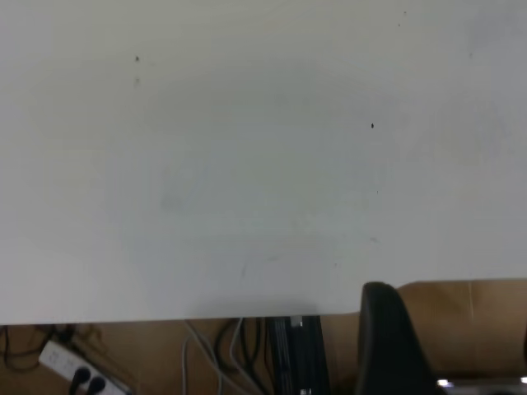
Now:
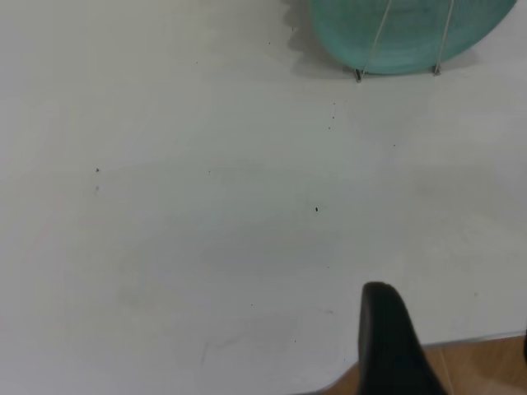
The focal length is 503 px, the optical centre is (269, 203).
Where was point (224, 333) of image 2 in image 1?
[264, 255]
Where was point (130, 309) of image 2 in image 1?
[169, 221]
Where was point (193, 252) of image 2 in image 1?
[235, 166]
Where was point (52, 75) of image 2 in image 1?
out of view
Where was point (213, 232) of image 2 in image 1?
[257, 145]
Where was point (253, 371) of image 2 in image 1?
[291, 294]
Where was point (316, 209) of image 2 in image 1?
[373, 126]
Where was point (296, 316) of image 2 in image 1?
[339, 244]
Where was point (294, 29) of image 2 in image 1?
out of view
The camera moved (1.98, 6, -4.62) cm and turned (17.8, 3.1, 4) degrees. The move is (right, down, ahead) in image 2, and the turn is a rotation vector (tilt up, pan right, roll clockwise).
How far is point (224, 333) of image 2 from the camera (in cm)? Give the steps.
Same point in image 1: (264, 255)
Lens distortion: small
Without the rotation = (264, 255) rotated by (-17.8, -3.1, -4) degrees = (245, 425)
Disparity in y = 425 − 333 = 92 px
Pixels from centre = 425 − 203 = 222 px
Depth = (focal length × move down − pixels from centre × move ahead) ÷ disparity = (503 × 6 − 222 × (-4.62)) ÷ 92 = (3018 − (-1025.64)) ÷ 92 = 4043.64 ÷ 92 = 44.0 cm
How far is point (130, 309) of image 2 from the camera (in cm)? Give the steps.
Same point in image 1: (169, 221)
Lens distortion: small
Without the rotation = (169, 221) rotated by (-17.8, -3.1, -4) degrees = (140, 395)
Disparity in y = 395 − 309 = 86 px
Pixels from centre = 395 − 203 = 192 px
Depth = (focal length × move down − pixels from centre × move ahead) ÷ disparity = (503 × 6 − 192 × (-4.62)) ÷ 86 = (3018 − (-887.04)) ÷ 86 = 3905.04 ÷ 86 = 45.4 cm
